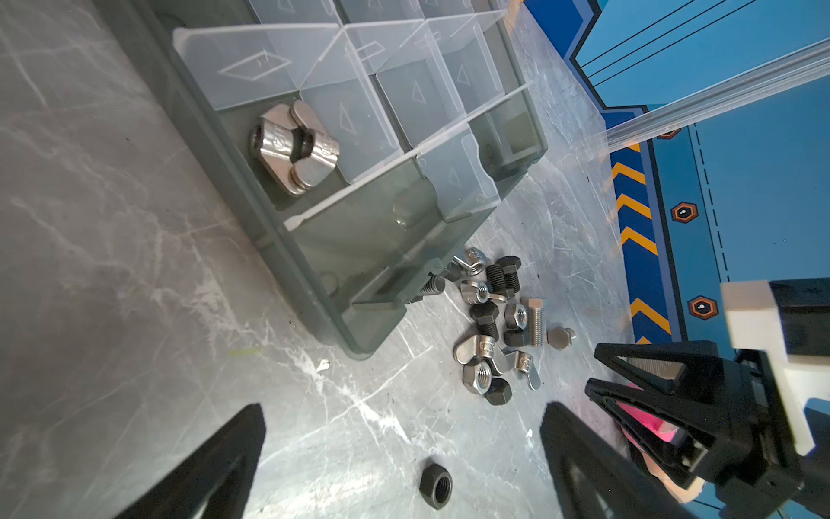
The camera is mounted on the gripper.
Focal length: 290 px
Swiping the plain silver nut near <477, 375> toward the gripper: right or left, from the camera's view? -> left
A horizontal line sweeps down the photo from the top edge. Which of the black nut near <436, 480> or the plain silver nut near <477, 375> does it touch first? -> the plain silver nut
